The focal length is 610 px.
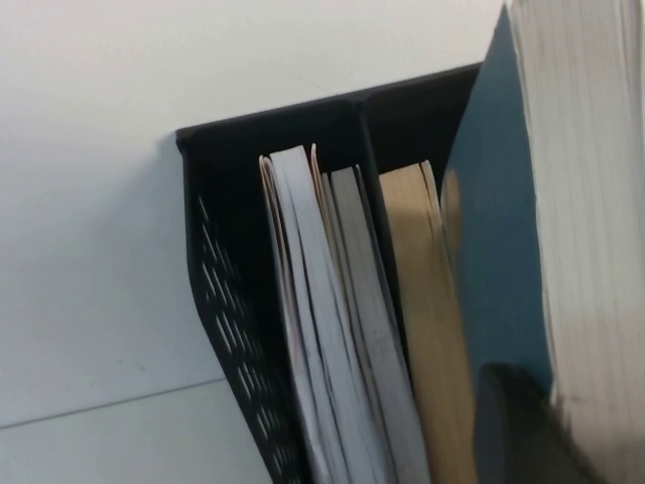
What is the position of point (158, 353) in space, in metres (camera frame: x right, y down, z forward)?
(-0.121, 0.078, 0.463)

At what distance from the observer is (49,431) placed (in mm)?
525

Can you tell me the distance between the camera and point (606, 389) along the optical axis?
97 mm

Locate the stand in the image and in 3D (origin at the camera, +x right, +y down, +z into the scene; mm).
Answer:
(223,304), at (-41, 23, 264)

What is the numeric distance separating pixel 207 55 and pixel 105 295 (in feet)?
0.639

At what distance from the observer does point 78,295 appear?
375mm

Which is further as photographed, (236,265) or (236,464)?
(236,464)

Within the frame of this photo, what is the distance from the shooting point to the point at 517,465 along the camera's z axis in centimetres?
7.7

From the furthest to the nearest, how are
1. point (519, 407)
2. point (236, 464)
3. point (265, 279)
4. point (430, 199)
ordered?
point (236, 464) → point (265, 279) → point (430, 199) → point (519, 407)

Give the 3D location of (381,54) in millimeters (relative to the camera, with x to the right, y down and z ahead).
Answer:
(26, -82, 258)

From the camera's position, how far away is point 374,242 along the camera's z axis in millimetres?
230

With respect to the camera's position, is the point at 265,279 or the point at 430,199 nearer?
the point at 430,199

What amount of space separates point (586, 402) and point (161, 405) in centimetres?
48.0

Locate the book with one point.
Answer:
(585,202)

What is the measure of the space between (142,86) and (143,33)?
2.5 centimetres

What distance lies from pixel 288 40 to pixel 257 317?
0.162 meters

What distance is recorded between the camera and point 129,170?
0.292 metres

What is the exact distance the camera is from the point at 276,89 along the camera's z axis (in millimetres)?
264

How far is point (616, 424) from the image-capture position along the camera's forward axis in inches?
3.95
